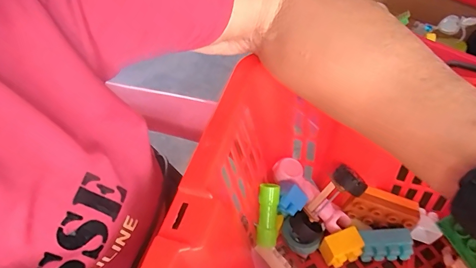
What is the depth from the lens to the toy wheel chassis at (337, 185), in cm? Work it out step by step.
Opposite edges: (356, 173), (297, 238)
Physical size parallel to the image plane ≈ 8.2 cm
Apparent size = sqrt((356 - 297)^2 + (238 - 173)^2) = 88 px
Focal length ≈ 360 px
Depth = focal length * physical size / apparent size = 360 * 8.2 / 88 = 33.5 cm
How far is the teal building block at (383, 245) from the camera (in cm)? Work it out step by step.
Opposite edges: (363, 247), (413, 244)
Physical size parallel to the image plane ≈ 4.7 cm
Apparent size = sqrt((413 - 363)^2 + (247 - 244)^2) = 50 px
Depth = focal length * physical size / apparent size = 360 * 4.7 / 50 = 33.8 cm
